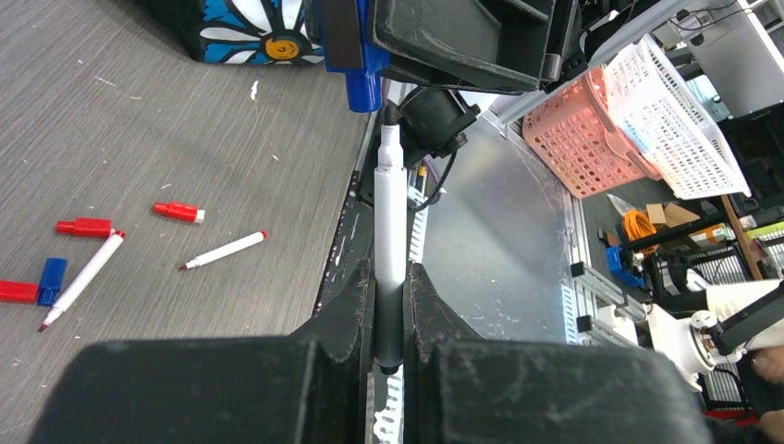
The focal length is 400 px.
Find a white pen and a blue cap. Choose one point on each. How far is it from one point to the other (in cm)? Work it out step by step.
White pen: pixel (240, 244), depth ≈ 38.5 cm
Blue cap: pixel (53, 277), depth ≈ 28.2 cm
Gap in the image plane ≈ 9.8 cm
Depth gap = 38.5 - 28.2 = 10.3 cm
Total distance = sqrt(gap in the image plane^2 + depth gap^2) = sqrt(9.8^2 + 10.3^2) = 14.2 cm
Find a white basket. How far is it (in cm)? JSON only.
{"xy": [657, 111], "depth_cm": 72.2}
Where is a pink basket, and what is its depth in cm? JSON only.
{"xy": [594, 159], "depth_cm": 83.4}
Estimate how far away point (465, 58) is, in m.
0.110
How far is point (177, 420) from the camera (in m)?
0.030
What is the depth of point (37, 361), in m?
0.270
